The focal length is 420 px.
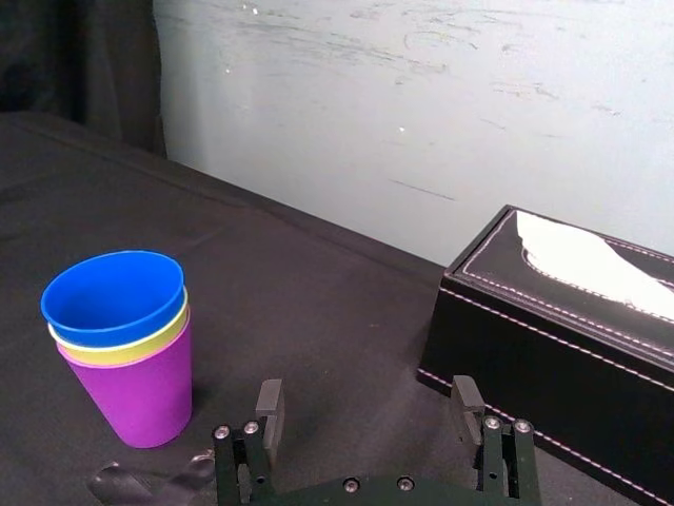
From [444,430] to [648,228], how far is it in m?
0.43

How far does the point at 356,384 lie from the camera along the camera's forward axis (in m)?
0.29

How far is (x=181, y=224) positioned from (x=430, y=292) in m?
0.28

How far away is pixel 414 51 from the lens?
0.59 m

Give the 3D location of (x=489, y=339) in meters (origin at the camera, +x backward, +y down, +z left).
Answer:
(-0.246, 0.048, -0.088)

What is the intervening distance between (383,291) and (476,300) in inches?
5.80

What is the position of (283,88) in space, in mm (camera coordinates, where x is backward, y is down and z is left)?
(-757, -314, 105)

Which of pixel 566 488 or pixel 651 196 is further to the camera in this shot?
pixel 651 196

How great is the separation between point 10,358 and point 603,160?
63.7cm

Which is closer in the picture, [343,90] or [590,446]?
[590,446]

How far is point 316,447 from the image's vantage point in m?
0.25

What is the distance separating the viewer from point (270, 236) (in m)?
0.45

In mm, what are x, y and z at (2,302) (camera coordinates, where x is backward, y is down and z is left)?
(-337, 35, 278)

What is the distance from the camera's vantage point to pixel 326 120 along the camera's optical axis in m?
0.73

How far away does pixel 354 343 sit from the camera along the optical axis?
1.068 feet

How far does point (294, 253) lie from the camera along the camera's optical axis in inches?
16.66

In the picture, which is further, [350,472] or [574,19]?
[574,19]

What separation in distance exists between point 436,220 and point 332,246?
308 mm

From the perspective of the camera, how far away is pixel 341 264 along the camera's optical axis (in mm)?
412

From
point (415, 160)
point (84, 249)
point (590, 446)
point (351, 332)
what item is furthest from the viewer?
point (415, 160)

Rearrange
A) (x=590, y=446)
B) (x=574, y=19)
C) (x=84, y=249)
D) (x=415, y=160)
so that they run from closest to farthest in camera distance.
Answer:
(x=590, y=446), (x=84, y=249), (x=574, y=19), (x=415, y=160)

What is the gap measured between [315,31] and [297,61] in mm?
62

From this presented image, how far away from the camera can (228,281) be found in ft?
1.24
